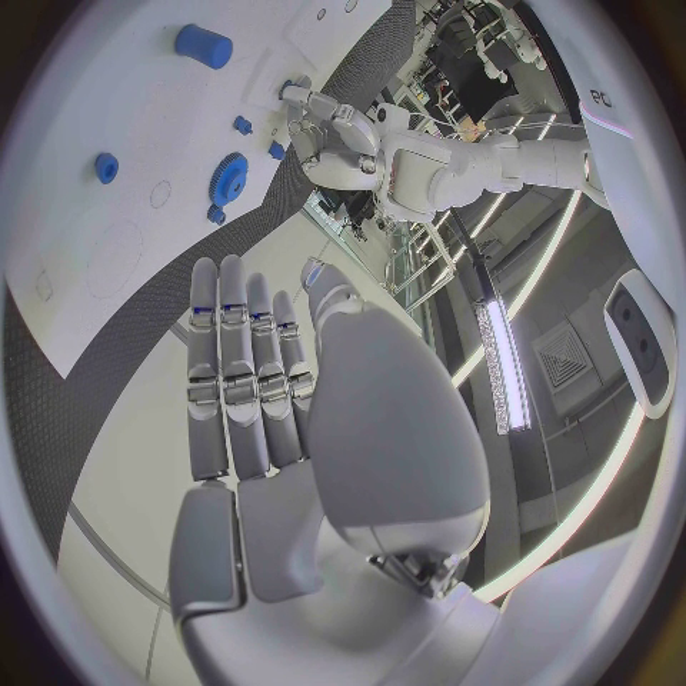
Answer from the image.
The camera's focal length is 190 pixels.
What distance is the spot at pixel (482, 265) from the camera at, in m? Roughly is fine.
0.60
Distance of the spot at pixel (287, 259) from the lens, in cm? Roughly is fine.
106
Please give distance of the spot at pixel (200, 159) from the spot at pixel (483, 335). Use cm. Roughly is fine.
79
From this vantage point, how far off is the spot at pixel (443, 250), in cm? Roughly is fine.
128
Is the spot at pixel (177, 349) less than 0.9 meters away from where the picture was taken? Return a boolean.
true
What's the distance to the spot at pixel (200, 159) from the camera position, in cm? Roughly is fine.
13
